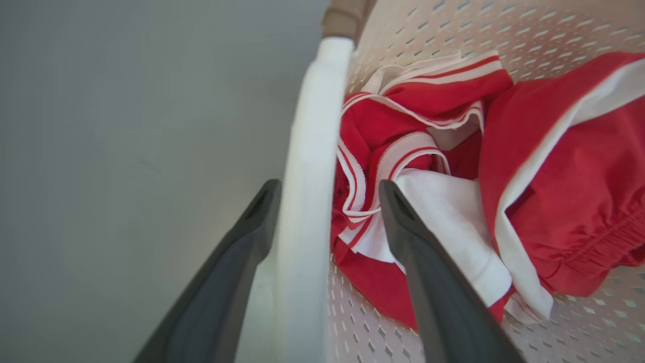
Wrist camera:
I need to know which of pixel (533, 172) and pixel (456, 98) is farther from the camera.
Pixel (456, 98)
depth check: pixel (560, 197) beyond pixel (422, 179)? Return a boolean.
False
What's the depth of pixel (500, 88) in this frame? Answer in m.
~0.157 m
